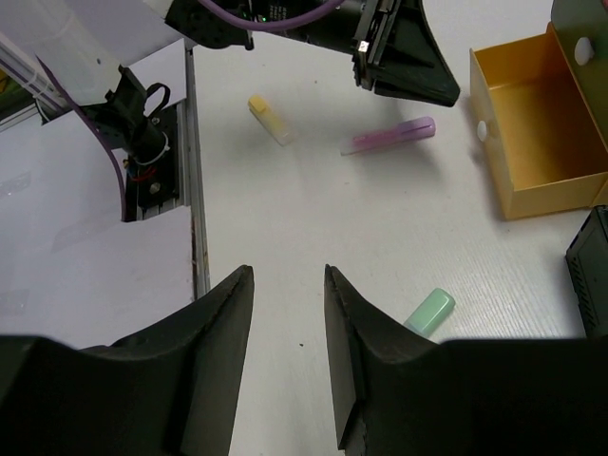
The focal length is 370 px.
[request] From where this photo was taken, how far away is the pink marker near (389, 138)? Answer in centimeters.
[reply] roughly 46.2 centimeters
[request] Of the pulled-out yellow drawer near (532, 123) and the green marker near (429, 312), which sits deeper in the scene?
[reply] the pulled-out yellow drawer
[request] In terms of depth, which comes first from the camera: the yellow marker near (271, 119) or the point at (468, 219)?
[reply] the point at (468, 219)
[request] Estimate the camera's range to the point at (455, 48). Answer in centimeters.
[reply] roughly 50.4 centimeters
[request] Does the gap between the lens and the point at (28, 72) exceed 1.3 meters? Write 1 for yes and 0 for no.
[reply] 0
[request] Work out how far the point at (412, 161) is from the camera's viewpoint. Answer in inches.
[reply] roughly 17.7 inches
